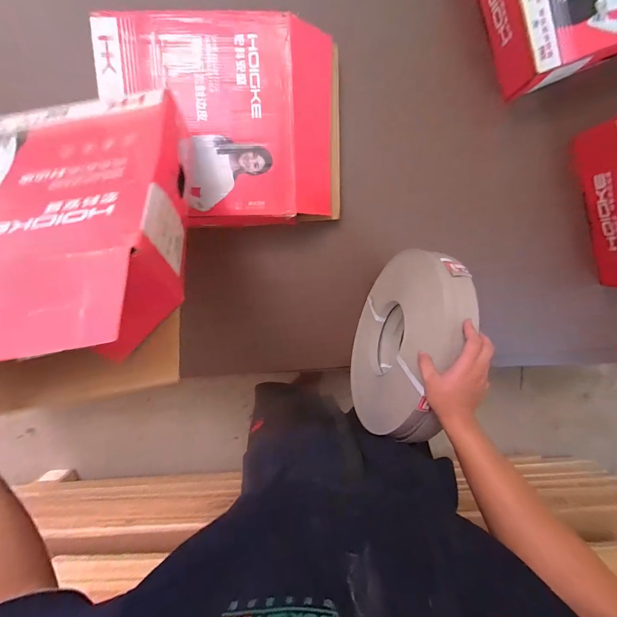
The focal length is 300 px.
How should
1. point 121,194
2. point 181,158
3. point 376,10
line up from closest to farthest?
point 121,194 < point 181,158 < point 376,10

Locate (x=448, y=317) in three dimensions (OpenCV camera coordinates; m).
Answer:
(0.225, 0.014, 0.484)

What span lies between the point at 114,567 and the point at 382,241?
4.769 feet

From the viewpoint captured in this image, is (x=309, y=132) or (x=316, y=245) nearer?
(x=309, y=132)

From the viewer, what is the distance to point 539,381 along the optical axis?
58.10 inches

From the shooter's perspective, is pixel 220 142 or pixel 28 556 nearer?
pixel 28 556

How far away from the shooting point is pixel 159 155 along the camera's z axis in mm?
460

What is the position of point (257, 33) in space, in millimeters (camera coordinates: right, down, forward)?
(-109, -586, 639)

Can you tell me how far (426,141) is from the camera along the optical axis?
1113mm

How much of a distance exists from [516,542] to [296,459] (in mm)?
297

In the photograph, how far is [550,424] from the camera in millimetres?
1576

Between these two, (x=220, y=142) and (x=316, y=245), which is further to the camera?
(x=316, y=245)

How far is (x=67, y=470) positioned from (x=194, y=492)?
0.651 meters

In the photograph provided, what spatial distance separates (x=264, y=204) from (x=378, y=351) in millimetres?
446

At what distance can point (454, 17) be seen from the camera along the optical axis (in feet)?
2.669

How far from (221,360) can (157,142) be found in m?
0.517

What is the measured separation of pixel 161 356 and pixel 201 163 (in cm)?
47.6

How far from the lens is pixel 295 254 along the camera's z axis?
850 mm

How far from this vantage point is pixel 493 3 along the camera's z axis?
0.692m

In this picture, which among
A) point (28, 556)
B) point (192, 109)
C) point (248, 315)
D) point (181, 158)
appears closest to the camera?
point (28, 556)

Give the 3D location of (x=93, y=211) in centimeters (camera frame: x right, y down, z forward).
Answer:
(-28.7, -13.0, 40.1)

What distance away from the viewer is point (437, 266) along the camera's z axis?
0.542m

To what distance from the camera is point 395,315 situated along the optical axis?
70.1cm
